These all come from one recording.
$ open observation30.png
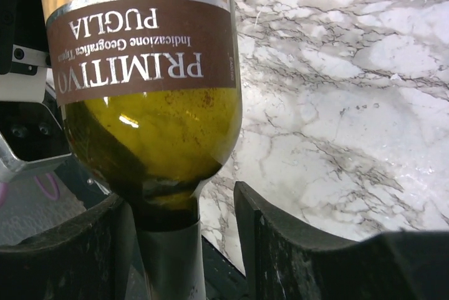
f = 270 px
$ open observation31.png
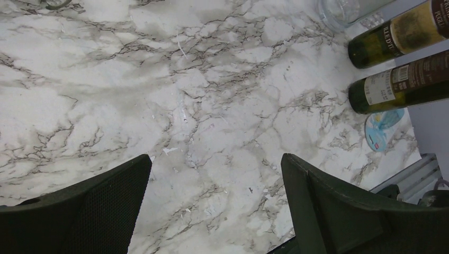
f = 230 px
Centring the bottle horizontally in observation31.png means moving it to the left.
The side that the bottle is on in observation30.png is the left.
